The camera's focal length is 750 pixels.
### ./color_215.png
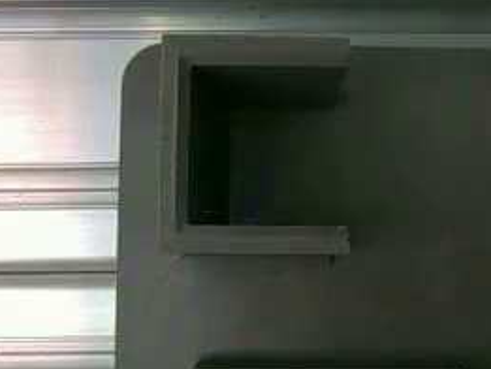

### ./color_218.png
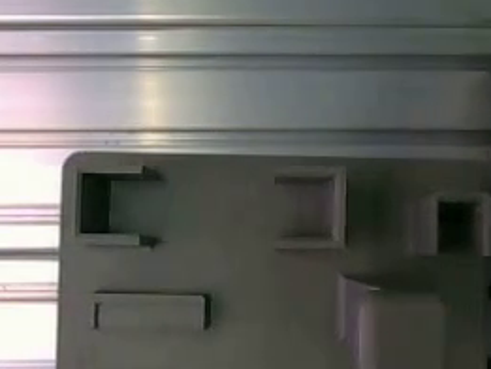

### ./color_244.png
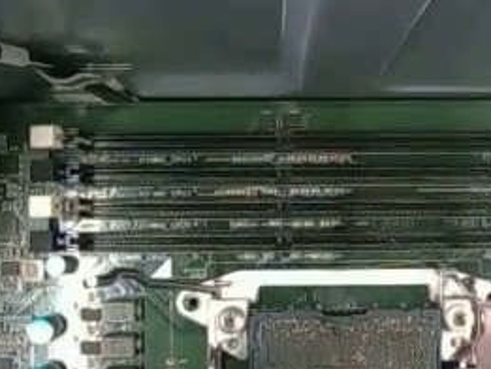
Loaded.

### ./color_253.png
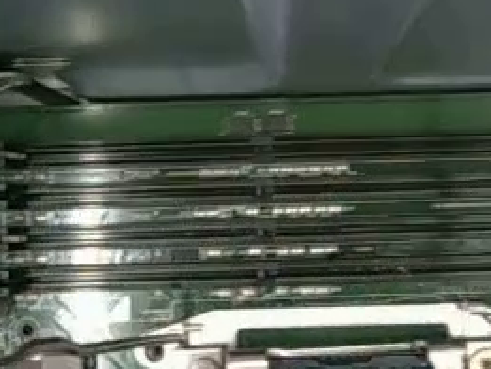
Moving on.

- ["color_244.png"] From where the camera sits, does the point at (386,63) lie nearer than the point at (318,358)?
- yes
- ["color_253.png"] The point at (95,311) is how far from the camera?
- Estimated at 7.5 inches.
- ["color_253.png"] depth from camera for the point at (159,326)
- Estimated at 7.4 inches.
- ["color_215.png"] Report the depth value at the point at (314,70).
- The point at (314,70) sits about 5.3 inches away.
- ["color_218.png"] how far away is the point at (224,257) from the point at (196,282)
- Estimated: 0.8 inches.
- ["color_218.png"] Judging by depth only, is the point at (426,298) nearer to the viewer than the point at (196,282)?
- yes
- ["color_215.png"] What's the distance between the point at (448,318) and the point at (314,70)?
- Just about 2.6 inches.
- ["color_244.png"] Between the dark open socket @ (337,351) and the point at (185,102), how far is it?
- I'd say 3.6 inches.
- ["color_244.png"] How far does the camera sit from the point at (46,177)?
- 8.7 inches.
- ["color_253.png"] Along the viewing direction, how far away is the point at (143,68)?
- It's about 6.9 inches away.
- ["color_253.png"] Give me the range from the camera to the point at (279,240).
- Depth: 7.4 inches.
